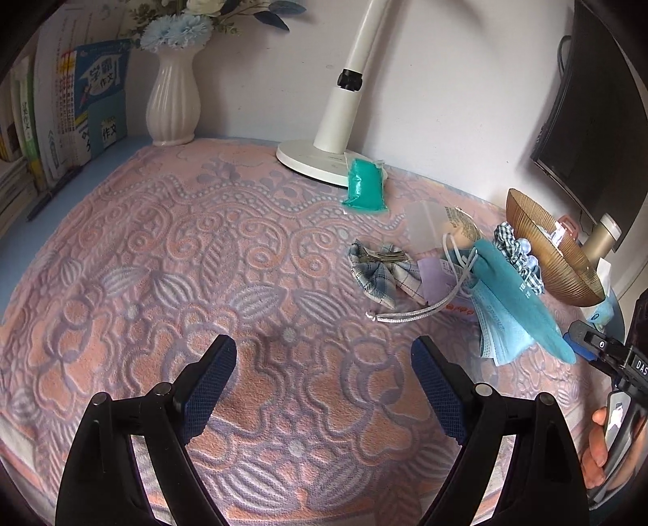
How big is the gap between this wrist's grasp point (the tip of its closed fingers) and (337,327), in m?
0.028

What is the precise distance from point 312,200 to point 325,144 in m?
0.139

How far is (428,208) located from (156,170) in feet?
1.046

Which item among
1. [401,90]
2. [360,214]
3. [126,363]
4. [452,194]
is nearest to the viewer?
[126,363]

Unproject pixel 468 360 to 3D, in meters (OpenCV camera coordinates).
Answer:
(0.114, 0.070, 0.159)

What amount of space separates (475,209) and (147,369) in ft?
1.586

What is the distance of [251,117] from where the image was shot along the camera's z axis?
359 millimetres

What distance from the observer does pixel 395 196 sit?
1.012ft

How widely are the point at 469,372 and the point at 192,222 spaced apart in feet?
0.822

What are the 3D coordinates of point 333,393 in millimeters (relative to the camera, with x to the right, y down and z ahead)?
(7, 68, 125)

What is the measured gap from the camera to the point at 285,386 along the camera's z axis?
0.121 metres

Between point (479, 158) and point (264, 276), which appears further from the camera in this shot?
point (479, 158)

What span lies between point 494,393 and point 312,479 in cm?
9.1

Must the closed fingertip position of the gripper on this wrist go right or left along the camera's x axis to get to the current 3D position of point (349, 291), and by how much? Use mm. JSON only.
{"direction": "right", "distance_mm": 20}

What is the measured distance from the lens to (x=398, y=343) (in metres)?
0.159

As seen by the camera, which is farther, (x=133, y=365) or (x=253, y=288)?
(x=253, y=288)

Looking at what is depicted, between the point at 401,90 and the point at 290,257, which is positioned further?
the point at 401,90

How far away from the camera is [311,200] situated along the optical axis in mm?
250

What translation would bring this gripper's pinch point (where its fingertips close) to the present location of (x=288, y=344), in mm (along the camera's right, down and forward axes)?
(-19, 9, 9)

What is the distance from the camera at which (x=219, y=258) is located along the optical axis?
0.169 m

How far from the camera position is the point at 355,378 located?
5.31 inches

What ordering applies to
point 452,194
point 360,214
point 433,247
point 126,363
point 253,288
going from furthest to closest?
point 452,194, point 360,214, point 433,247, point 253,288, point 126,363

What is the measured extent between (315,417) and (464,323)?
148mm

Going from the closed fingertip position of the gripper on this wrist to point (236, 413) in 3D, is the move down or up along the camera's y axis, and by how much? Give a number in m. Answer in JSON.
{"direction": "down", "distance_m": 0.037}

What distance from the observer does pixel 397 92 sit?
33.3 centimetres

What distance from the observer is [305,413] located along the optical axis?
0.372 ft

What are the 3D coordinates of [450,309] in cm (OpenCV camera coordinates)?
(10.2, 3.2, 17.8)
